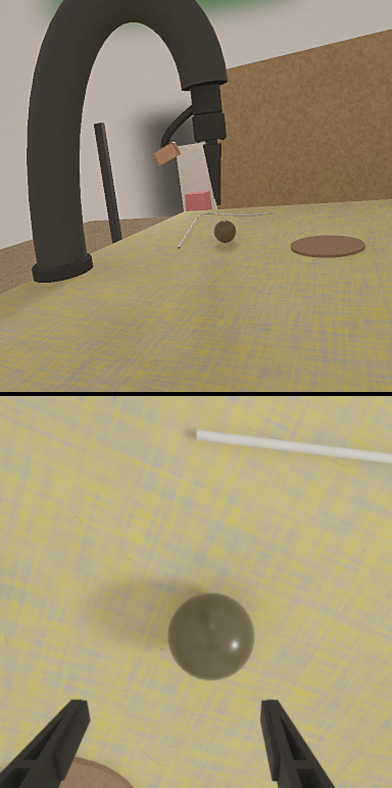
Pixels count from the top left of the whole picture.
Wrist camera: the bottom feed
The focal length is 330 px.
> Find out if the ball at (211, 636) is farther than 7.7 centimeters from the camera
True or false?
true
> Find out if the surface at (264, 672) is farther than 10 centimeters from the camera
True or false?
true
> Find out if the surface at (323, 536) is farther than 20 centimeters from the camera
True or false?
false
